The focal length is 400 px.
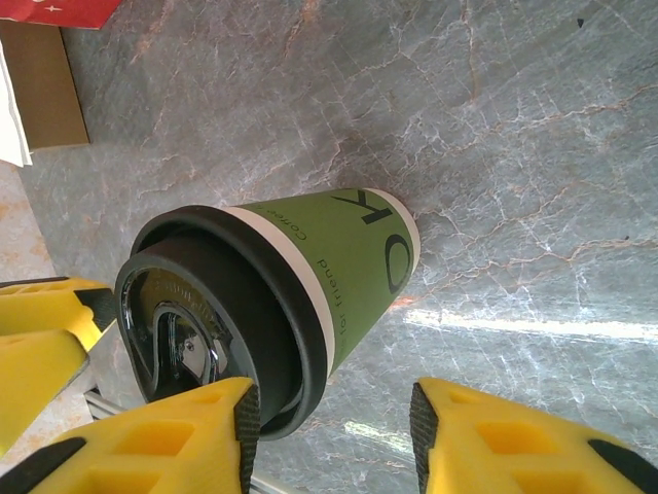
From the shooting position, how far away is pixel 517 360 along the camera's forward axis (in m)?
0.200

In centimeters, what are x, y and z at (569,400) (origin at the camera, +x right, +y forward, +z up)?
(11.3, 19.1, -7.5)

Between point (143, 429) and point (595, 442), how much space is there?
7.4cm

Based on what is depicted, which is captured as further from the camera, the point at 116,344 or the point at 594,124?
the point at 116,344

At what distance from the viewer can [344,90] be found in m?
0.213

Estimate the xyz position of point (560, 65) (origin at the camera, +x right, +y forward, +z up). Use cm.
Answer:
(8.8, 15.4, 6.9)

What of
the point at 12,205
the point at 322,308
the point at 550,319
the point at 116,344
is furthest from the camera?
the point at 12,205

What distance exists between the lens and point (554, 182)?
16.7 centimetres

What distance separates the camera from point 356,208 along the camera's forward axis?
174 mm

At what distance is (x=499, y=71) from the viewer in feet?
0.549

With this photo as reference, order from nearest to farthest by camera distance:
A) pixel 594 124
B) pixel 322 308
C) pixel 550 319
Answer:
1. pixel 322 308
2. pixel 594 124
3. pixel 550 319

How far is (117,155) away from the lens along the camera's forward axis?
373mm

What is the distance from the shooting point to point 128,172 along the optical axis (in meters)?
0.372

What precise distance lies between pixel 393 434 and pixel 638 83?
0.765 ft

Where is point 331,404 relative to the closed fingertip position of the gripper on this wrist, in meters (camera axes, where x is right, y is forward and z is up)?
(-0.002, 0.203, -0.084)

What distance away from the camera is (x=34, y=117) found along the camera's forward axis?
1.153ft

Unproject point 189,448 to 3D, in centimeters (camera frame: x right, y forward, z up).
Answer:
(-2.2, 6.1, -3.1)

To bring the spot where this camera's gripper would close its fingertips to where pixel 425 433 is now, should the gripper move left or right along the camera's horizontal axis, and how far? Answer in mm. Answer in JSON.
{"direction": "right", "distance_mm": 18}

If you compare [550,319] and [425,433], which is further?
[550,319]

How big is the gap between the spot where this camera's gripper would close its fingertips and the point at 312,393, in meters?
0.034

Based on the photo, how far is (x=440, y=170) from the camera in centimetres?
19.5

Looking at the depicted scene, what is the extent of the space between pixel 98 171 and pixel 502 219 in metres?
0.392

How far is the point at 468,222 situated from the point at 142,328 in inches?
5.89

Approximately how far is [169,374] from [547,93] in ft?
0.598

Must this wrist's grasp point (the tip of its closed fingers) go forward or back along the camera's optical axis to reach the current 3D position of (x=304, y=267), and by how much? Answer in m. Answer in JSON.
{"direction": "forward", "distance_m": 0.030}

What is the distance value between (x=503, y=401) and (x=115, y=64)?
0.380 meters

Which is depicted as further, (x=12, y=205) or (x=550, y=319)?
(x=12, y=205)
